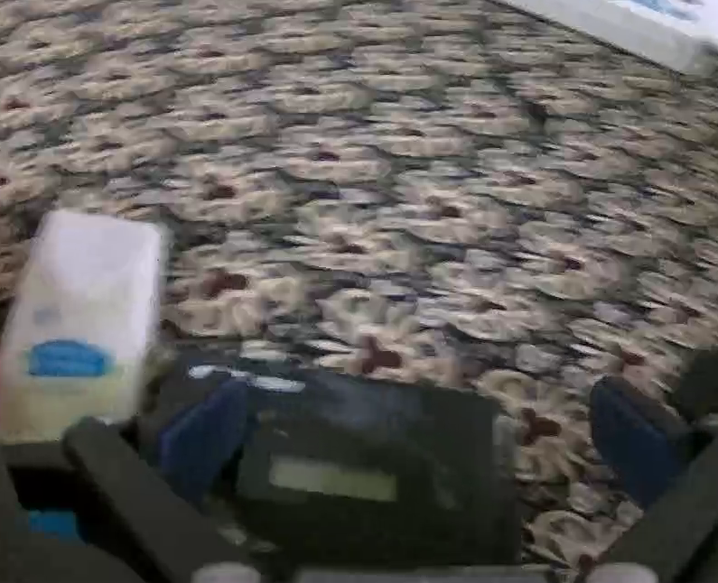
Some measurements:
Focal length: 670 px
estimated depth of the floral cloth seen at (x=406, y=164):
28 cm
the white power strip seen at (x=596, y=2) distance from lens:
38 cm
line length the floral cloth seen at (x=406, y=164) to the white power strip seen at (x=596, y=2):
21 cm
more distant of the blue label seen at (x=70, y=359) / the spot at (x=448, y=97):
the spot at (x=448, y=97)
the spot at (x=52, y=294) observed depth:
17 cm
the spot at (x=534, y=446)-the spot at (x=102, y=87) closer to camera:
the spot at (x=534, y=446)
distance from camera to the spot at (x=548, y=153):
31 cm
